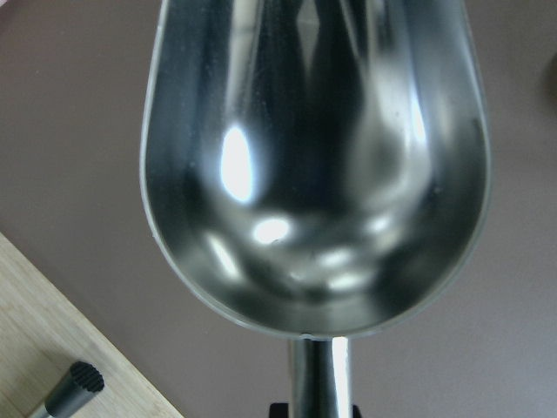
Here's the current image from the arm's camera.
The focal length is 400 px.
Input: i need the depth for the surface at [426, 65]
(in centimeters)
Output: 11.8
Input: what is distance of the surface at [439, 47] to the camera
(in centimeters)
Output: 12.6
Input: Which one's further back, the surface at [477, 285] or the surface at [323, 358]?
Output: surface at [477, 285]
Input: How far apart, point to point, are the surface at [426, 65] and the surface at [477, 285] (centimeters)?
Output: 30.0
